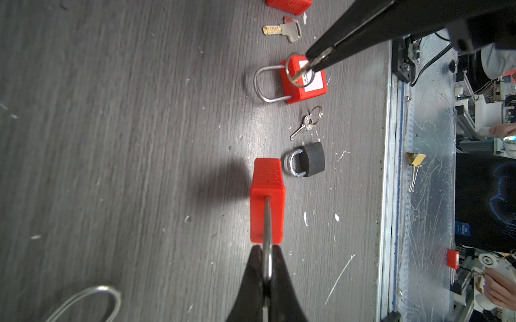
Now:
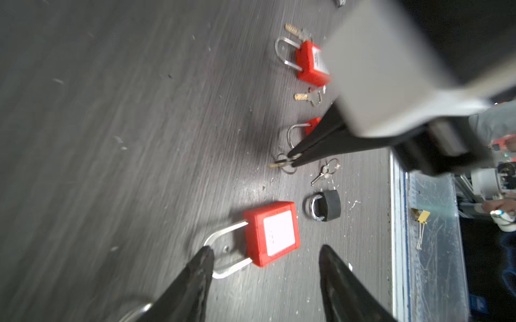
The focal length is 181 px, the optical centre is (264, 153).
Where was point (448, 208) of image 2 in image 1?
[446, 148]
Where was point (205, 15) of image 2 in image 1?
out of view
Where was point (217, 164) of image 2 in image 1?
[161, 126]
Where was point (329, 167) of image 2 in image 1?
[312, 117]
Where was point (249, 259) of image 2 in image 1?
moved
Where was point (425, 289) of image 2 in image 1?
[414, 226]
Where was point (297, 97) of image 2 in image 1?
[266, 31]
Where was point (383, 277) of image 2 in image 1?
[371, 222]
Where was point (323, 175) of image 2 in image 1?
[305, 127]
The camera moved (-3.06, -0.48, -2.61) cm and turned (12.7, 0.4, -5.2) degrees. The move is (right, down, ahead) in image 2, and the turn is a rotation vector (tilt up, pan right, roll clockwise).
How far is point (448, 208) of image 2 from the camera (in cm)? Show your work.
In image 1: (446, 148)
Lens distortion: small
Corrected for the turn = (446, 148) rotated by (-12.7, -0.4, 5.2) degrees = (447, 205)
Parallax in y = 205 - 208 = -3 px, too small to triangulate
Estimated depth: about 58.2 cm
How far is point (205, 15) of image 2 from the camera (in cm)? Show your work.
In image 1: out of view, so can't triangulate
Estimated depth: about 16.1 cm
